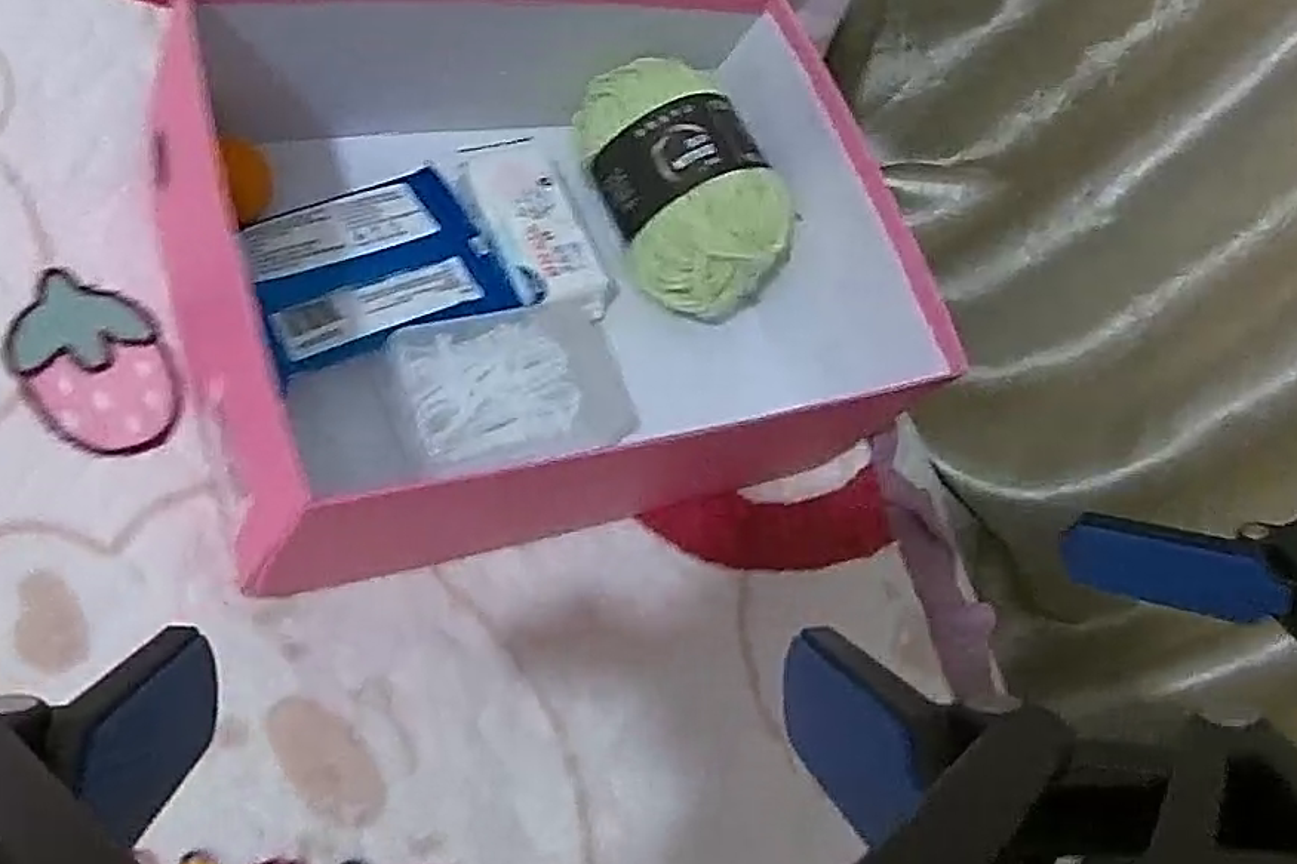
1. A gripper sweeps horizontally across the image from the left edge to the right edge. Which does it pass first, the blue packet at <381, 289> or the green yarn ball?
the blue packet
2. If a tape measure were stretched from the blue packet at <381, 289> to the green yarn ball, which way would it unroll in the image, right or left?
right
